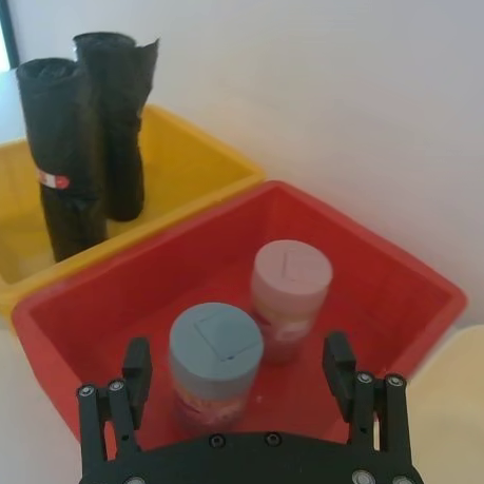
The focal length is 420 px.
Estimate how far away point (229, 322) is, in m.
0.223
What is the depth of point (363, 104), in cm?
33.2
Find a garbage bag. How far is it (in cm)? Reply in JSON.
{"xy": [65, 152], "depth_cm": 27.9}
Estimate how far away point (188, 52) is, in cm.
43.1
